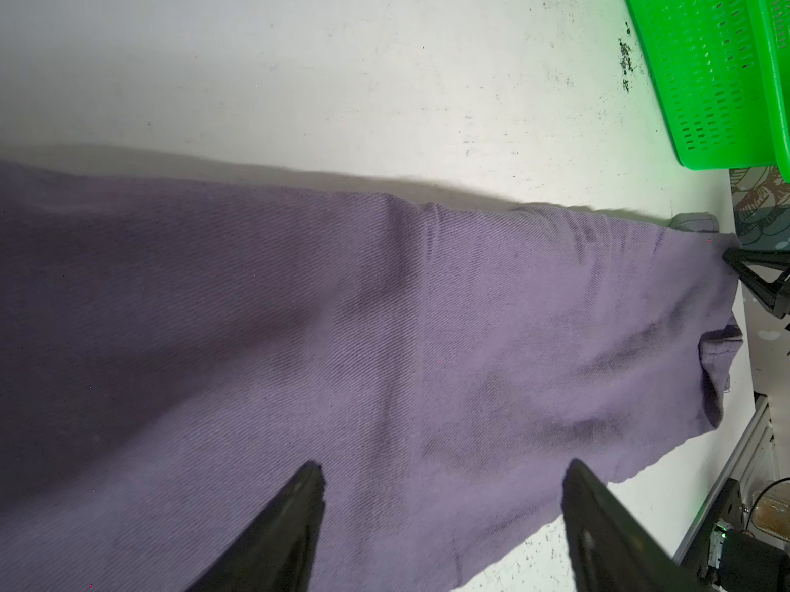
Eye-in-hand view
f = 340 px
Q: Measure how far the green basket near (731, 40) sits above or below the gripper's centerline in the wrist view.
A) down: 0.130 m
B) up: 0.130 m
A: B) up: 0.130 m
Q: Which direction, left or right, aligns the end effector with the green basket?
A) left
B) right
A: B) right
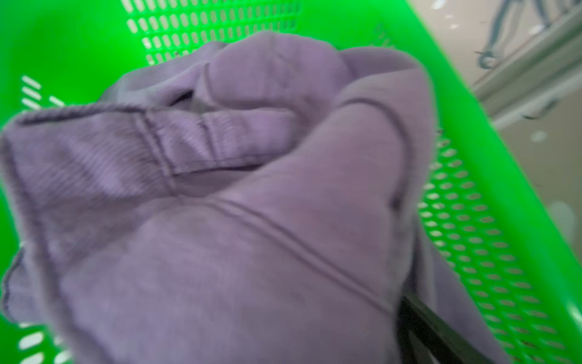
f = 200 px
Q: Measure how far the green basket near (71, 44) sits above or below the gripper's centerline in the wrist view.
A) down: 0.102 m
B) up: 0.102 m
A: B) up: 0.102 m
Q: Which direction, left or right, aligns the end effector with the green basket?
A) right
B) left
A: B) left
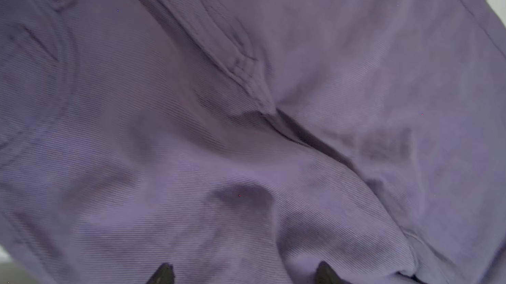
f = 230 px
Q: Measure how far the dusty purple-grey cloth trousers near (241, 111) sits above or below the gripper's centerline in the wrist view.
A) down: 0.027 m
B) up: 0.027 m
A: B) up: 0.027 m
